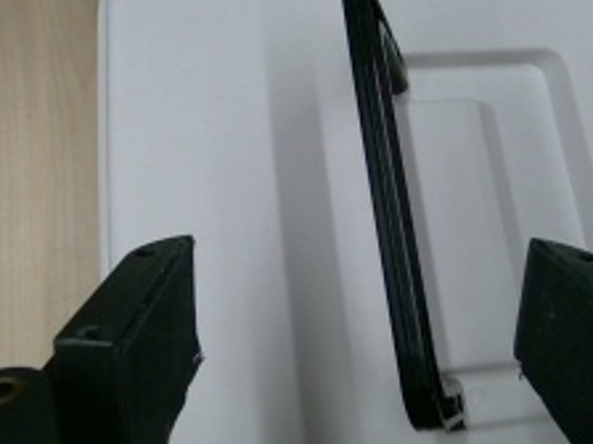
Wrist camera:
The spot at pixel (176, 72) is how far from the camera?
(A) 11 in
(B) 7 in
B
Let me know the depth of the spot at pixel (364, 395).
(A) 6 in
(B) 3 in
A
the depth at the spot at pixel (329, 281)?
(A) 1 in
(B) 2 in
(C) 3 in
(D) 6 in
D
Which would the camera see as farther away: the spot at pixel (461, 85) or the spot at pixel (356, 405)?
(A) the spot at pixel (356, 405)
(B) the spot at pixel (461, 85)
B
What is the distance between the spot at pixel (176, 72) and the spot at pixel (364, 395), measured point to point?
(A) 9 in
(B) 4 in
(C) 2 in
B
